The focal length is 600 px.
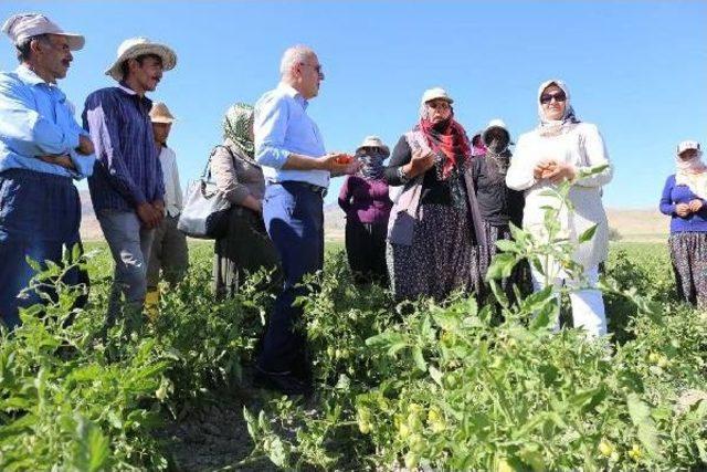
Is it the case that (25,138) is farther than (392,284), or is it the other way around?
(392,284)

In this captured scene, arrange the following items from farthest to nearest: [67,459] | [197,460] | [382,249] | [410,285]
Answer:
[382,249] → [410,285] → [197,460] → [67,459]

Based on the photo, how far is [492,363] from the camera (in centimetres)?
129

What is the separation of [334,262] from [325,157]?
245 cm

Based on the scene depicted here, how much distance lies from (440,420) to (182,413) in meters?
1.39

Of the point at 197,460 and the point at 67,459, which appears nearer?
the point at 67,459

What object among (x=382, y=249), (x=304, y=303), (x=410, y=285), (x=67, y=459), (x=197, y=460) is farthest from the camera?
(x=382, y=249)

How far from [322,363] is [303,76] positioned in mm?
1547

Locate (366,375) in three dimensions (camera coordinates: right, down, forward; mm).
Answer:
(61, 668, 2861)

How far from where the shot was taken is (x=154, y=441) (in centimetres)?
171

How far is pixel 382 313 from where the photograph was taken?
308 cm

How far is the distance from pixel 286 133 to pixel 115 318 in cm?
127

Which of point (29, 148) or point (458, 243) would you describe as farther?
point (458, 243)

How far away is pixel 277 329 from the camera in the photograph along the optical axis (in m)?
3.04

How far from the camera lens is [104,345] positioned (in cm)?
232

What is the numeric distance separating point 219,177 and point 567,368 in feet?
8.93

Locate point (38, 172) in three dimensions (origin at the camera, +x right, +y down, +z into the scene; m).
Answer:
(-1.43, -0.29, 2.71)

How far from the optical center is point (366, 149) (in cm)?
567

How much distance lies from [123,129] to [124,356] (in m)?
1.32

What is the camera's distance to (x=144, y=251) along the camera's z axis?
11.0ft

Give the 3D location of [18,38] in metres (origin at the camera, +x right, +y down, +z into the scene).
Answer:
(-1.59, -0.94, 2.82)

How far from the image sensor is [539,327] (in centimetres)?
121

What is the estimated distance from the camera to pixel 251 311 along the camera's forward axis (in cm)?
348
